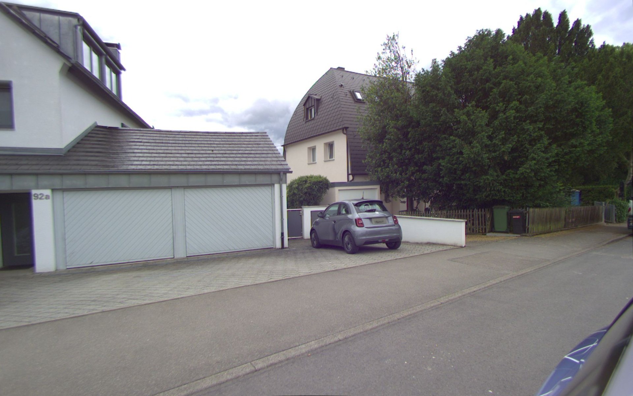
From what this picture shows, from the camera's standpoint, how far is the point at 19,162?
873cm

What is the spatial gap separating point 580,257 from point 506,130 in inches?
203

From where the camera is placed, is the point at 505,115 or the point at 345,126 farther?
the point at 345,126

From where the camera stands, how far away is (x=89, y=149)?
10197 mm

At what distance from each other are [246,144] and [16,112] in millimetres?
6853

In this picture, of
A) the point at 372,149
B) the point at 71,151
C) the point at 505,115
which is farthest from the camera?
the point at 372,149

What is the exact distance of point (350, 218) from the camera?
30.3ft

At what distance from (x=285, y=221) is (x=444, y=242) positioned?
518 centimetres

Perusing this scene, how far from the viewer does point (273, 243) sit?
11.3 m

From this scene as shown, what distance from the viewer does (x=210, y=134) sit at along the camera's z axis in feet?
43.4

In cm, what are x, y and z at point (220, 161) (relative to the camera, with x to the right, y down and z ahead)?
(-305, -103, 1081)

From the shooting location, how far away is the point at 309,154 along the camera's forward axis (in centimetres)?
2446

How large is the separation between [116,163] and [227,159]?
327 centimetres

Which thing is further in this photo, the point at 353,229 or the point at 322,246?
the point at 322,246

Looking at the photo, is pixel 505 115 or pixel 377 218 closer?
pixel 377 218

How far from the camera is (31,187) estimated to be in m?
8.55

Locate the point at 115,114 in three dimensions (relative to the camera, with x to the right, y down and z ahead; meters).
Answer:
(-8.85, -3.46, 14.70)

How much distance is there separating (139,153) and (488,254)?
34.9 feet

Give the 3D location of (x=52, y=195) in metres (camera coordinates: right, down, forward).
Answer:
(-7.01, 0.04, 8.83)

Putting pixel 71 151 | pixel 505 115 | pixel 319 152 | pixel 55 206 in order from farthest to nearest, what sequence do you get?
pixel 319 152, pixel 505 115, pixel 71 151, pixel 55 206

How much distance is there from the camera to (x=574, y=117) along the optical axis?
11.6 meters

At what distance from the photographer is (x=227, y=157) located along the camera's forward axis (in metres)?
11.2

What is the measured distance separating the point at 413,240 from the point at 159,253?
8147 millimetres
